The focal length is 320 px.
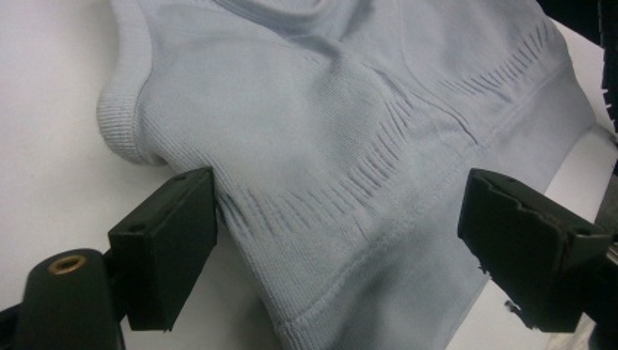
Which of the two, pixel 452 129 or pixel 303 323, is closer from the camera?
pixel 303 323

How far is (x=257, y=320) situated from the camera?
0.400 ft

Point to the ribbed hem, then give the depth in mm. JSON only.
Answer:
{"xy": [350, 290], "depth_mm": 137}

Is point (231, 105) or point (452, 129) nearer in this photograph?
point (231, 105)

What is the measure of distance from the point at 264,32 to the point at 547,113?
0.747ft

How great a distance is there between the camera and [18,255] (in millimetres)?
122

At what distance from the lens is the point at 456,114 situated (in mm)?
216

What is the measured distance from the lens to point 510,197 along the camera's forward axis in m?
0.080

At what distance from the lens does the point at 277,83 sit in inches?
7.05

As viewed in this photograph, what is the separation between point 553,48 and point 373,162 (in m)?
0.209

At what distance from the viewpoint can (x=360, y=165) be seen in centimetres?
17.2

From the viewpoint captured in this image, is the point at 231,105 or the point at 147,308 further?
the point at 231,105

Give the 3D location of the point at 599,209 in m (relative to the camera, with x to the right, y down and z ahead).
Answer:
(0.204, 0.024, 0.221)

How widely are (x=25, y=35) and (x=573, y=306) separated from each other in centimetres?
27.5

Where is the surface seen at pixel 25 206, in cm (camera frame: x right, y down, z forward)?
(-11.9, 1.3, 13.2)

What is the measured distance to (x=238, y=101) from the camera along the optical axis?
166 millimetres

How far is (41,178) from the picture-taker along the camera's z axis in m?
0.140

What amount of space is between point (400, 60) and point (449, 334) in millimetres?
175
